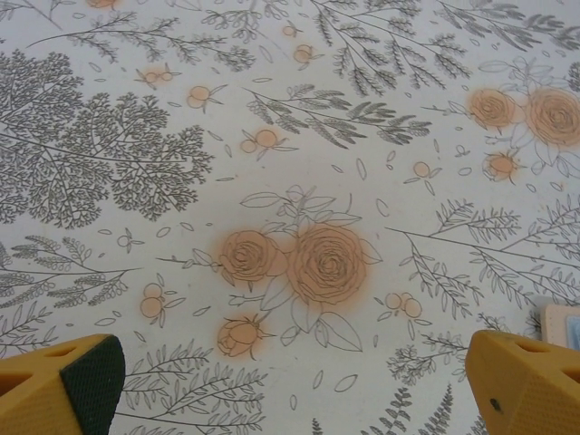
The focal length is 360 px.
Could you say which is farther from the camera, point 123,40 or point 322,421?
point 123,40

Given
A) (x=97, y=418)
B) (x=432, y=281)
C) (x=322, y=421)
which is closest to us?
(x=97, y=418)

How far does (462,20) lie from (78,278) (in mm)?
280

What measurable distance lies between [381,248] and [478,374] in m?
0.104

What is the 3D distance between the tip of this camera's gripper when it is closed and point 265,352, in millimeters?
85

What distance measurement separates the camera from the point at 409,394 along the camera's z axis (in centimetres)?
17.1

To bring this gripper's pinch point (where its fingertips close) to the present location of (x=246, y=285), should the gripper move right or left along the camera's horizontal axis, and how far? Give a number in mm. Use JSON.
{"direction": "left", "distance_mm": 22}

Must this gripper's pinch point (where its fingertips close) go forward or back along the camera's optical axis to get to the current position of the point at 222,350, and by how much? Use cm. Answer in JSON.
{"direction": "forward", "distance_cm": 7.8}

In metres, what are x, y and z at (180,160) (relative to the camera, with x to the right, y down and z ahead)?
(-0.058, -0.031, 0.195)

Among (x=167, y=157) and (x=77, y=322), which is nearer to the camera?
(x=77, y=322)

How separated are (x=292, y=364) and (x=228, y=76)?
164 mm

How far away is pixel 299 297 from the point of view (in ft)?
0.591

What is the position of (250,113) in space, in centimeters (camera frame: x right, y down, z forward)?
(-2.1, -6.0, 20.6)

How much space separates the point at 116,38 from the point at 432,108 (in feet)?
0.643

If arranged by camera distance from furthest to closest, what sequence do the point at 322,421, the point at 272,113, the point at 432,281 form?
the point at 272,113 > the point at 432,281 > the point at 322,421

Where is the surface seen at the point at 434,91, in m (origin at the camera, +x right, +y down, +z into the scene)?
(0.092, -0.078, 0.219)

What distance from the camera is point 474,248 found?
193 mm

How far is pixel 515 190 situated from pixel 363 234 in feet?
0.311

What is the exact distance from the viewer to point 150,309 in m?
0.174

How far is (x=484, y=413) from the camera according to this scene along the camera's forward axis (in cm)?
8.7

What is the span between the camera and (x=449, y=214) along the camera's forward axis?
0.648 ft

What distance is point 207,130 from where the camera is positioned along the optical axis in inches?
7.93

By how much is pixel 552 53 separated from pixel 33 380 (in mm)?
311

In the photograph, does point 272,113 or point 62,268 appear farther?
point 272,113

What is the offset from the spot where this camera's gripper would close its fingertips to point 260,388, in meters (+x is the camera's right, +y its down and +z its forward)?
(-0.014, 0.046, 0.074)

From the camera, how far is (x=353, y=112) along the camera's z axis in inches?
8.29

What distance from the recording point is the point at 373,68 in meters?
0.220
